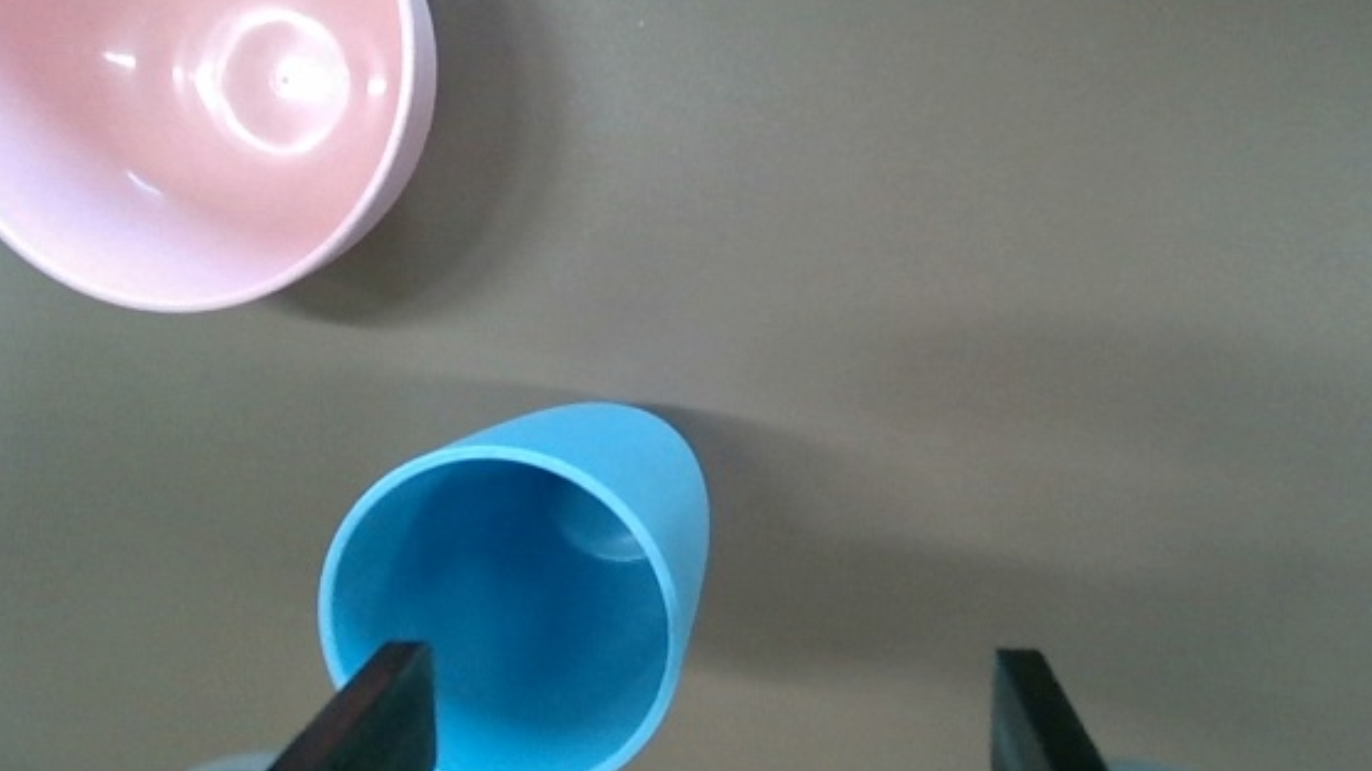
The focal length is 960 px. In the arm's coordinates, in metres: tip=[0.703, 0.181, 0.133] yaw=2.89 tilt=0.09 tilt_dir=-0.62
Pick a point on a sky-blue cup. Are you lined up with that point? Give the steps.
Sky-blue cup: pixel (535, 548)
Spot straight below the gripper: (782, 476)
Offset right in the picture: about -0.075 m
Offset up in the picture: about -0.018 m
Picture right, in the arm's axes = (cos(yaw), sin(yaw)) = (cos(2.89), sin(2.89)) = (-0.969, 0.249)
Picture up, in the arm's axes = (-sin(yaw), cos(yaw)) = (-0.249, -0.969)
Move = offset right * picture right + offset up * picture up = -0.075 * (-0.969, 0.249) + (-0.018) * (-0.249, -0.969) = (0.077, -0.001) m
Goal = tip + move = (0.703, 0.181) + (0.077, -0.001) = (0.780, 0.180) m
Distance to move = sqrt(0.077^2 + (-0.001)^2) = 0.077 m
Lined up (within 0.02 m)? 0.077 >= 0.02, so no
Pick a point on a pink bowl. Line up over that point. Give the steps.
Pink bowl: pixel (213, 30)
Spot straight below the gripper: (782, 476)
Offset right in the picture: about -0.169 m
Offset up in the picture: about 0.139 m
Picture right, in the arm's axes = (cos(yaw), sin(yaw)) = (cos(2.89), sin(2.89)) = (-0.969, 0.249)
Picture up, in the arm's axes = (-sin(yaw), cos(yaw)) = (-0.249, -0.969)
Move = offset right * picture right + offset up * picture up = -0.169 * (-0.969, 0.249) + 0.139 * (-0.249, -0.969) = (0.129, -0.177) m
Goal = tip + move = (0.703, 0.181) + (0.129, -0.177) = (0.832, 0.004) m
Distance to move = sqrt(0.129^2 + (-0.177)^2) = 0.219 m
Already lined up (within 0.02 m)? 0.219 >= 0.02, so no
